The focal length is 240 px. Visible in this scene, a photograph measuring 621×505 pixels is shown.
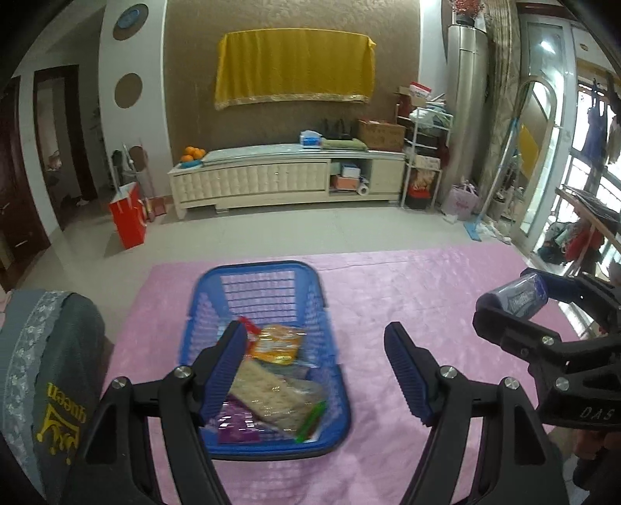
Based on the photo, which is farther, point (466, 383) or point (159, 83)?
point (159, 83)

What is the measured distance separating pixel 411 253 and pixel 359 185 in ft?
3.885

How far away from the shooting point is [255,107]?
4.760 ft

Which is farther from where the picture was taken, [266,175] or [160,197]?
[160,197]

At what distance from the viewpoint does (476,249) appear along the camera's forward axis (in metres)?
0.608

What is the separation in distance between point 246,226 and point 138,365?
1225 mm

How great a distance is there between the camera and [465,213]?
162.0 cm

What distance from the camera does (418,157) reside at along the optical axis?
1.470m

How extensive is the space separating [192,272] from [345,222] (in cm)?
117.5

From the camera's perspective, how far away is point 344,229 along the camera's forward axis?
1.459 meters

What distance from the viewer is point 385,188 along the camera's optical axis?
1.678 metres

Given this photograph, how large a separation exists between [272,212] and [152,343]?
1.343 metres

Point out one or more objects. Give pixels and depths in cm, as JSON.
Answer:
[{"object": "blue plastic basket", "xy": [256, 272], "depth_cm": 34.3}, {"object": "red bag", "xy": [128, 222], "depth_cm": 116.4}, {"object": "white cabinet", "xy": [287, 183], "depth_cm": 153.8}, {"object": "pink quilted cloth", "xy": [419, 295], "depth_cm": 46.7}]

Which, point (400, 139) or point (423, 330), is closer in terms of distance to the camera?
point (423, 330)

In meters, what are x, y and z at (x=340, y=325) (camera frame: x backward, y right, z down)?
(-0.410, 0.047, 0.115)

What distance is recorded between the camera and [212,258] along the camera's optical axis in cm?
121.2

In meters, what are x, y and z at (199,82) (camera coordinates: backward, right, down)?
(-1.225, -0.840, -1.303)

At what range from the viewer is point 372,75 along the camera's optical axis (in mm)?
1306
